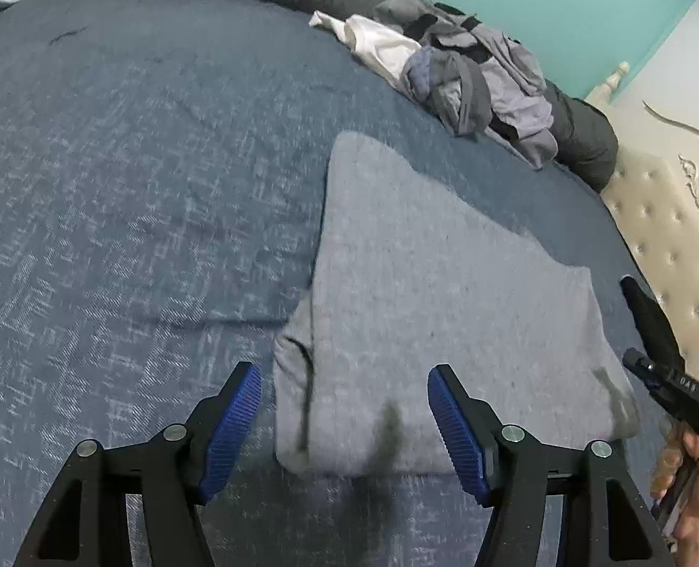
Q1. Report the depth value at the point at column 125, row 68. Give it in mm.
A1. roughly 245mm

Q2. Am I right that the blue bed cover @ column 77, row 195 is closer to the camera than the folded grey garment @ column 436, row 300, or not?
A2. yep

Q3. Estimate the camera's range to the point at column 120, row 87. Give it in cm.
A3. roughly 22.8cm

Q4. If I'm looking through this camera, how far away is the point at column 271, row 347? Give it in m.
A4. roughly 0.191m

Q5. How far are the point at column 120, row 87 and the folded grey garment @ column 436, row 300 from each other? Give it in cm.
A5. roughly 38.4cm

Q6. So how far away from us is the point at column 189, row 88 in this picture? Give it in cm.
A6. roughly 27.3cm

